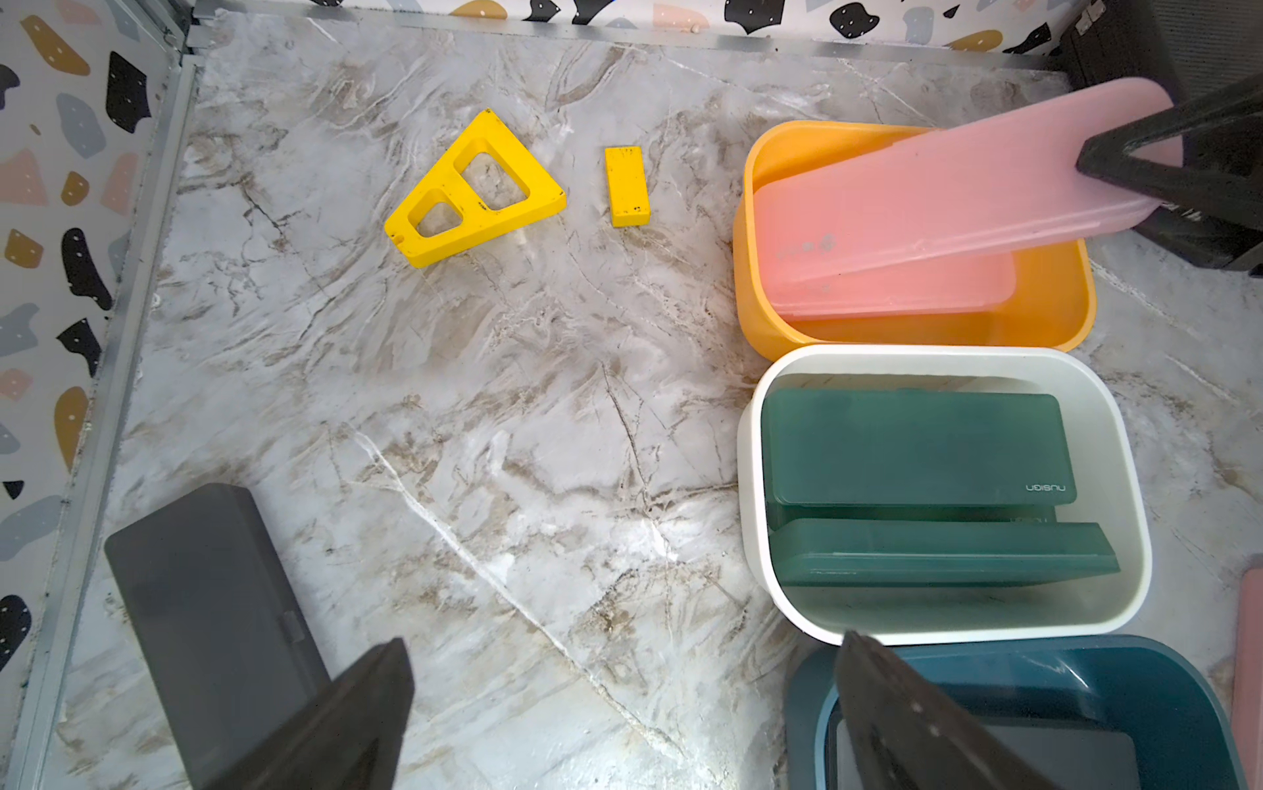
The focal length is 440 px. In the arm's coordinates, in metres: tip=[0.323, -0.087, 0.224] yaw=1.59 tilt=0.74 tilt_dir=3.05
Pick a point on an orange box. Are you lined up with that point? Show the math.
Orange box: pixel (1050, 311)
Spot straight below the gripper: (592, 579)
Gap right in the picture ≈ 0.332 m
Gap up in the picture ≈ 0.177 m
Picture right, in the arm's axes = (cos(yaw), sin(yaw)) = (cos(1.59), sin(1.59)) = (-0.019, 1.000)
Picture up, in the arm's axes = (-sin(yaw), cos(yaw)) = (-1.000, -0.019)
Move = gap right × picture right + gap up × picture up = 0.332 × (-0.019, 1.000) + 0.177 × (-1.000, -0.019) = (-0.183, 0.329) m
New position = tip + move = (0.323, -0.087) + (-0.183, 0.329) = (0.140, 0.242) m
Length of the move = √((-0.183)² + 0.329²) = 0.376 m
Lined up (within 0.02 m)? 0.376 ≥ 0.02, so no
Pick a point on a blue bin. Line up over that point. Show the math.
Blue bin: pixel (1125, 684)
Spot straight below the gripper: (592, 579)
Gap right in the picture ≈ 0.343 m
Gap up in the picture ≈ -0.060 m
Picture right, in the arm's axes = (cos(yaw), sin(yaw)) = (cos(1.59), sin(1.59)) = (-0.019, 1.000)
Picture up, in the arm's axes = (-sin(yaw), cos(yaw)) = (-1.000, -0.019)
Move = gap right × picture right + gap up × picture up = 0.343 × (-0.019, 1.000) + (-0.060) × (-1.000, -0.019) = (0.053, 0.344) m
New position = tip + move = (0.323, -0.087) + (0.053, 0.344) = (0.376, 0.257) m
Length of the move = √(0.053² + 0.344²) = 0.348 m
Lined up to begin with (within 0.02 m)? 0.348 ≥ 0.02, so no
